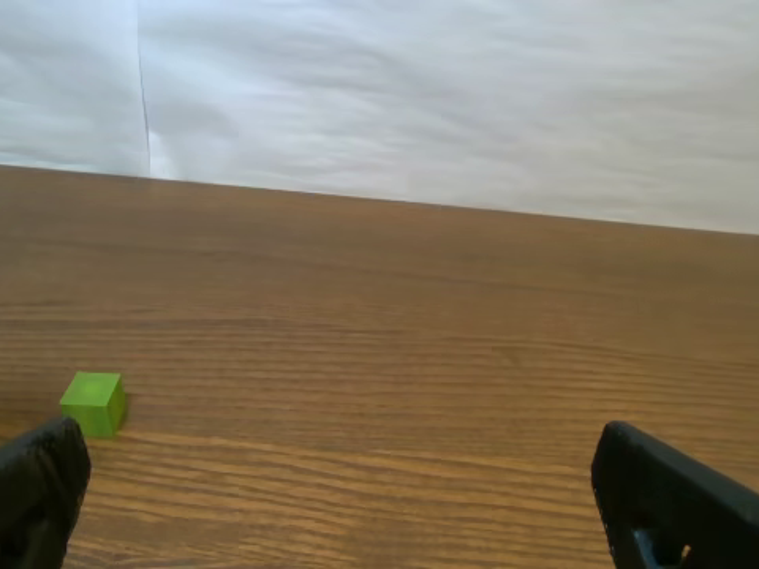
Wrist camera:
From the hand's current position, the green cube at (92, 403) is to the left.
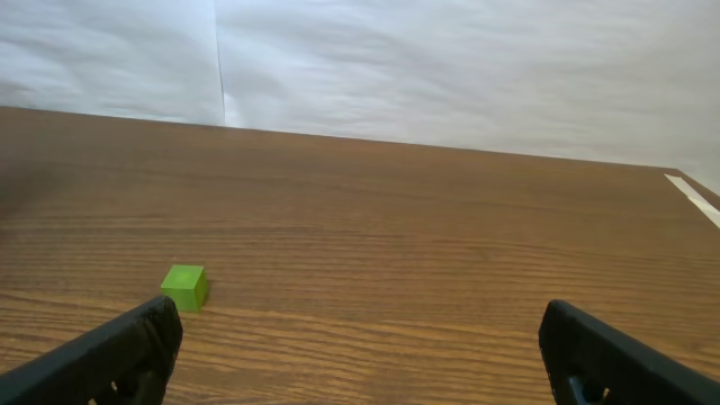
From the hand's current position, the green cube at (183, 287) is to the left.
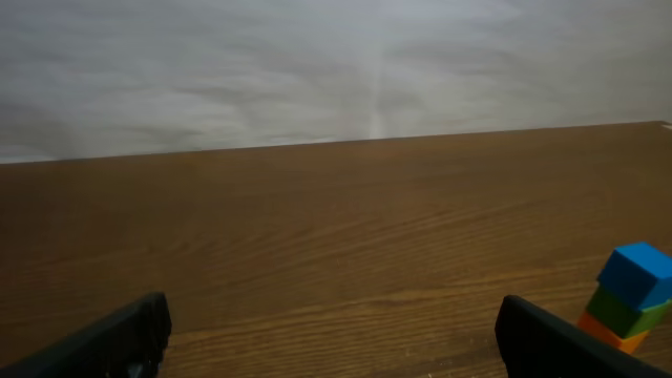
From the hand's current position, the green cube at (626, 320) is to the right.
